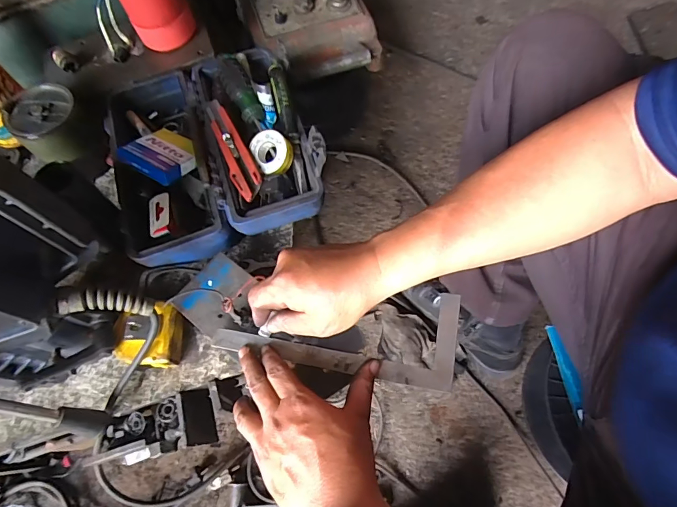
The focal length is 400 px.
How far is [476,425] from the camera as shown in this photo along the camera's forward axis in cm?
69.6

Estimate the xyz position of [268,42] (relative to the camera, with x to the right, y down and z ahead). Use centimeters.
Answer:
(-11.5, -35.0, 66.4)

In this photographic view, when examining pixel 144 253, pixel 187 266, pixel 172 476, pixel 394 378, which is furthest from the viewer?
pixel 172 476

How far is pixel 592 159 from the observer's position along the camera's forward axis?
0.951ft

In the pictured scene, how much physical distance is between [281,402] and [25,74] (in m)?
0.676

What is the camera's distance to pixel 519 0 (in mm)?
1063

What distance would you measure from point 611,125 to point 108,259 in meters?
0.567

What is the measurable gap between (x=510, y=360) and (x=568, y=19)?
0.486m

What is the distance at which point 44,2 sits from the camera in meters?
0.580

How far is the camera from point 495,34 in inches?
40.75

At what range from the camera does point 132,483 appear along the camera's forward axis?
0.698 meters

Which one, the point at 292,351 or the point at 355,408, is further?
the point at 292,351

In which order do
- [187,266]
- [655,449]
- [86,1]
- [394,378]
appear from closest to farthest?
[655,449]
[394,378]
[187,266]
[86,1]

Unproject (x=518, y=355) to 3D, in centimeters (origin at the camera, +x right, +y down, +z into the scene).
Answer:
(28.9, 16.3, 64.2)

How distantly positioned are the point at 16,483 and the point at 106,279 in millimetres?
466

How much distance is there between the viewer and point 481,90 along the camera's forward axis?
449mm

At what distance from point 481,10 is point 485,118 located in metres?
0.830

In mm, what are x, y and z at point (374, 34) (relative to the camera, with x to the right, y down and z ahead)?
(62, -375, 684)

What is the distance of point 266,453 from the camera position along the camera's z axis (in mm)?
327

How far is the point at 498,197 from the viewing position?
12.49 inches

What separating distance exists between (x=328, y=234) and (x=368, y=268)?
0.537 metres

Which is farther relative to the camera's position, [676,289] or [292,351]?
[292,351]

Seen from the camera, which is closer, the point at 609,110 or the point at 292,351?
the point at 609,110
